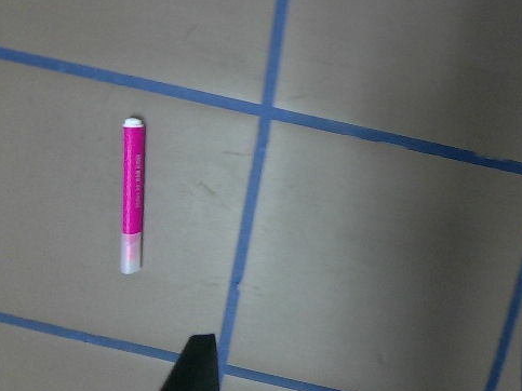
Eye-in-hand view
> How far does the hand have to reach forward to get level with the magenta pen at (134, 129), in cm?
26.0 cm.
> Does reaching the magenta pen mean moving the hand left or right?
Left.
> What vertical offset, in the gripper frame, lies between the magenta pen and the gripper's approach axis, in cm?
5.6 cm up.
